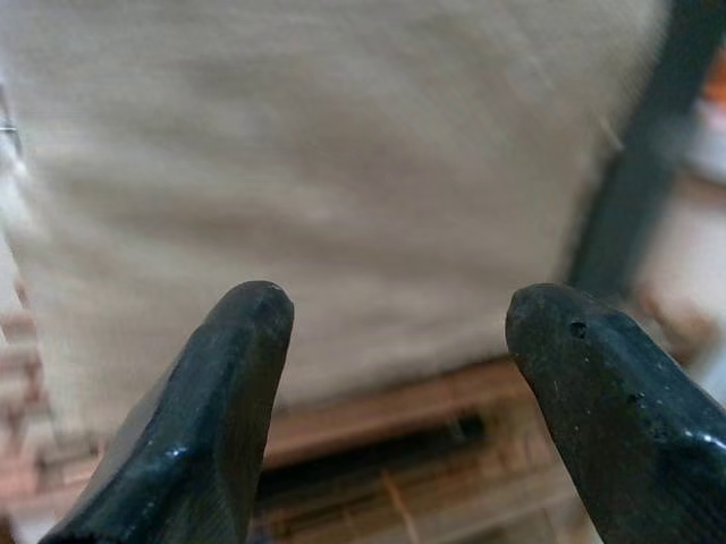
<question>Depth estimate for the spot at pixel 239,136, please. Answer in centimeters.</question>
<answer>19.2</answer>
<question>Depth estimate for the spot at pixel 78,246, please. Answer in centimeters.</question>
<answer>19.5</answer>
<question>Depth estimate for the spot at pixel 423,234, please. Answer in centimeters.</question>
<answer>25.3</answer>
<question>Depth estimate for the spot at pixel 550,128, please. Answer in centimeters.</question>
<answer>25.4</answer>
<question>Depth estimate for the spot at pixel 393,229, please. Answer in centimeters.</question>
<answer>24.3</answer>
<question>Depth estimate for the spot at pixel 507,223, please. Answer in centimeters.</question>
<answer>27.6</answer>
